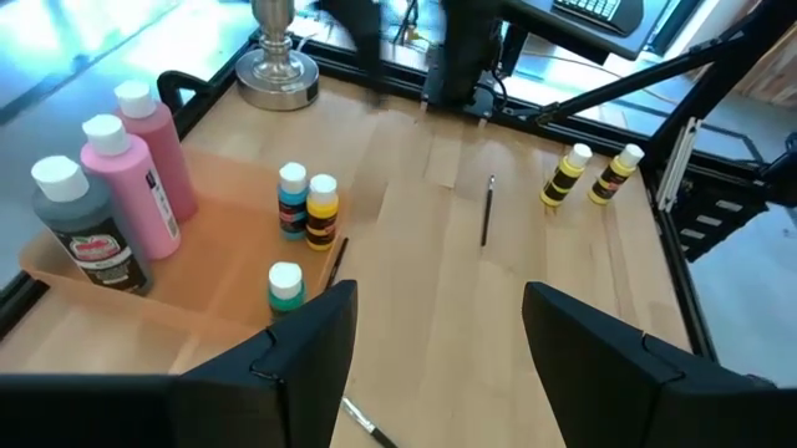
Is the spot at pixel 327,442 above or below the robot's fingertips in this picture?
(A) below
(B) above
A
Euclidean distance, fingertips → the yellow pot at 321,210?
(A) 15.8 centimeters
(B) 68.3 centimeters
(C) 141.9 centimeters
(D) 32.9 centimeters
D
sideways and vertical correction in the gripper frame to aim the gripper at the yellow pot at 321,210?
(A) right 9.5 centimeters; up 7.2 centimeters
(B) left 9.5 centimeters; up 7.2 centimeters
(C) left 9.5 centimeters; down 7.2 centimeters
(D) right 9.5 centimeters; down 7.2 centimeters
C
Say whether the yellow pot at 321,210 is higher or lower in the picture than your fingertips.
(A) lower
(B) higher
B
